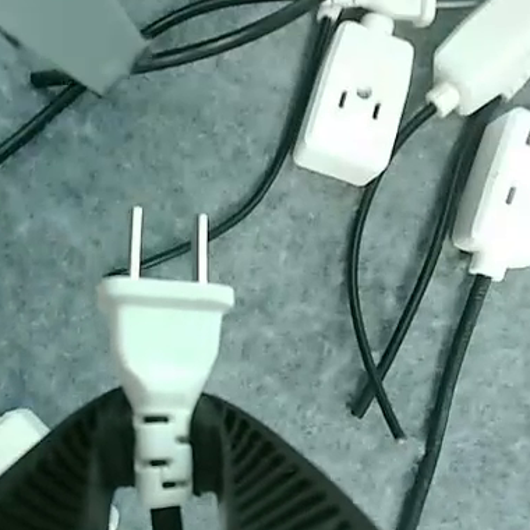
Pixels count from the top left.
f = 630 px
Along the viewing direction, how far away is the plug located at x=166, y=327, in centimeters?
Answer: about 11 cm
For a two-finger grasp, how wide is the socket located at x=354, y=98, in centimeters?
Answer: about 3 cm
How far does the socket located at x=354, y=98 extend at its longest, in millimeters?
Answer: about 50 mm
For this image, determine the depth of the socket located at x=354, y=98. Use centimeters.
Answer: about 21 cm
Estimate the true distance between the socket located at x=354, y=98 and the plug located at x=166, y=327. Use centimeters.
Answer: about 13 cm
